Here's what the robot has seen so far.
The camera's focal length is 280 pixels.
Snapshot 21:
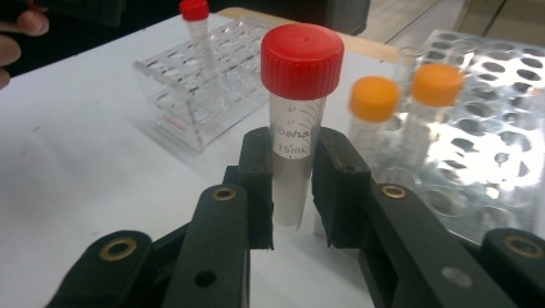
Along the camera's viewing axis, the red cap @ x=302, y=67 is 63 millimetres out.
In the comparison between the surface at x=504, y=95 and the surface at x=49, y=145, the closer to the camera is the surface at x=504, y=95.
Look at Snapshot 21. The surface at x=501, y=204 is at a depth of 140 millimetres.
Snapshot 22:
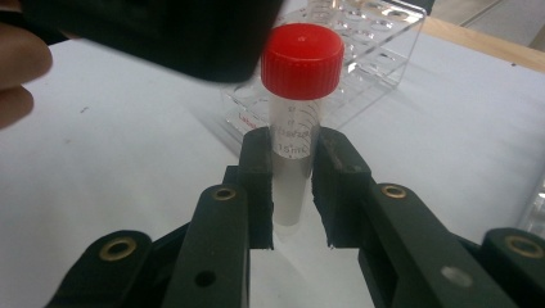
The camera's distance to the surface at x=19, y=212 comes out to 193 millimetres.
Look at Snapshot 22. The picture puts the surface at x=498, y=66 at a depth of 297 millimetres.
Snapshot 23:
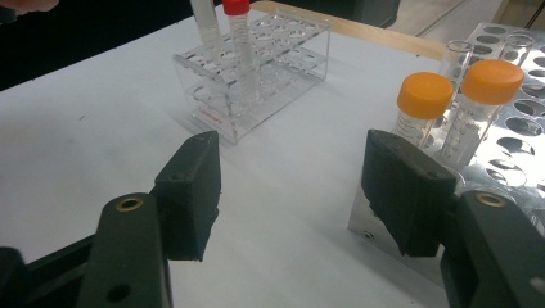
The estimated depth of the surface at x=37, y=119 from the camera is 338 millimetres.
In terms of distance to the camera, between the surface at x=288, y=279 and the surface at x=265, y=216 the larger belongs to the surface at x=265, y=216.
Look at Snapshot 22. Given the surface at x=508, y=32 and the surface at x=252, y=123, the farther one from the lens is the surface at x=508, y=32.
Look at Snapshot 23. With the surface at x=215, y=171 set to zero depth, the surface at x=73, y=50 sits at 438 millimetres.
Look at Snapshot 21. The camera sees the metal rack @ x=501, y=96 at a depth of 204 millimetres.
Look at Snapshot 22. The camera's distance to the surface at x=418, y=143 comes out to 228 millimetres.
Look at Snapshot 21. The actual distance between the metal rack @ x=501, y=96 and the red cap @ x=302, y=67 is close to 216 millimetres.
